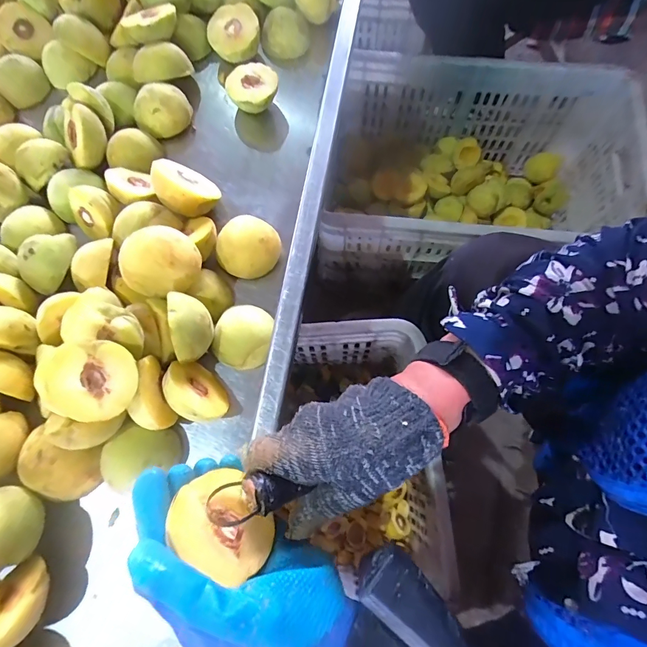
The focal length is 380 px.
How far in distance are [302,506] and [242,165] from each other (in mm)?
377

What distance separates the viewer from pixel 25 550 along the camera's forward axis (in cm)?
30.2

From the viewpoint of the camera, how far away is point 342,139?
74.8 centimetres

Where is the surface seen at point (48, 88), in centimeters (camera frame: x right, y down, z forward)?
(-35.4, -30.3, 48.8)

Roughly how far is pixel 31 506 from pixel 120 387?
132mm

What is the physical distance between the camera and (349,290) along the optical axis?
0.797 metres

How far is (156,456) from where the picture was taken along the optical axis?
0.321 m

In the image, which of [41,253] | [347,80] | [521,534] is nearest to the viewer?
[41,253]

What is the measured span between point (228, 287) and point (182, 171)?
0.438ft

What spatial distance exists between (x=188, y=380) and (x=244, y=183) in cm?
23.8

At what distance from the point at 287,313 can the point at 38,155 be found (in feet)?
1.092

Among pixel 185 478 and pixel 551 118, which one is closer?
pixel 185 478

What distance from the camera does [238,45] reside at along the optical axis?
46.6 centimetres

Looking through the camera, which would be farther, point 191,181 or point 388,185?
point 388,185

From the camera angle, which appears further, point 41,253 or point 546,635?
point 41,253

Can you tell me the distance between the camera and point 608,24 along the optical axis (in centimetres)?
74.7

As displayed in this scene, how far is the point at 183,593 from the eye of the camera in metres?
0.187

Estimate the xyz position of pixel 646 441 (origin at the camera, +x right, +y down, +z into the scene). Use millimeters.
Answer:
(180, 66, 211)

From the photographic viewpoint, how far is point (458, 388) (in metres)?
0.244

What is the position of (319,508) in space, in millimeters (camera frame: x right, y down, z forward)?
(-3, 121, 247)

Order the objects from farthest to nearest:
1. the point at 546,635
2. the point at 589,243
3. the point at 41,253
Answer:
1. the point at 41,253
2. the point at 589,243
3. the point at 546,635

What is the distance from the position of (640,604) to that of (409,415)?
157mm

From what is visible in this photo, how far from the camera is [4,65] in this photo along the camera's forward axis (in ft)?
1.510
